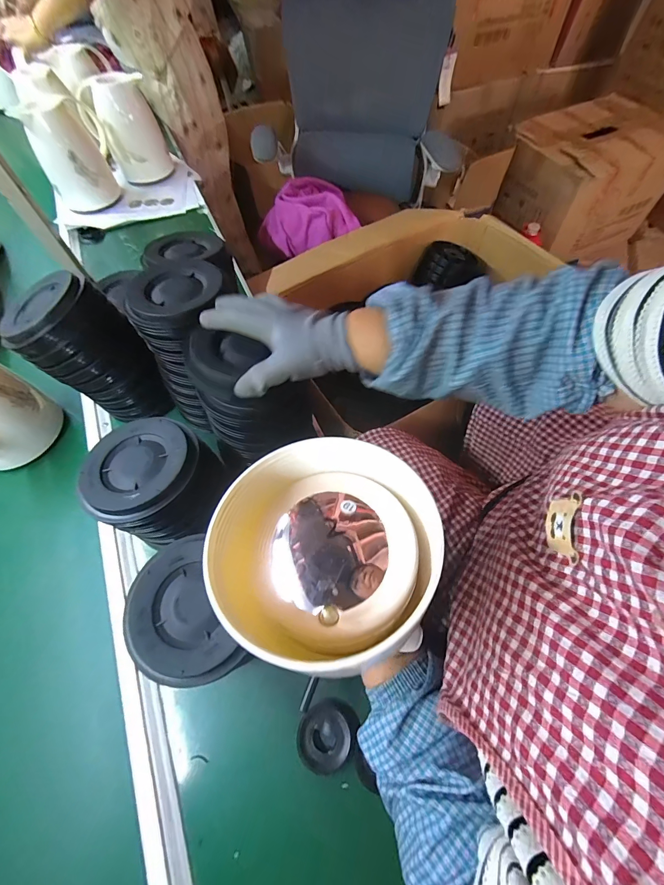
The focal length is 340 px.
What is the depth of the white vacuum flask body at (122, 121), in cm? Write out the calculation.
Endpoints: (107, 72), (152, 184)
Real size ≈ 30.0 cm
Size in the image = sqrt((152 - 107)^2 + (184 - 72)^2) = 121 px
Depth = focal length * real size / size in the image = 340 * 30.0 / 121 = 84.3 cm
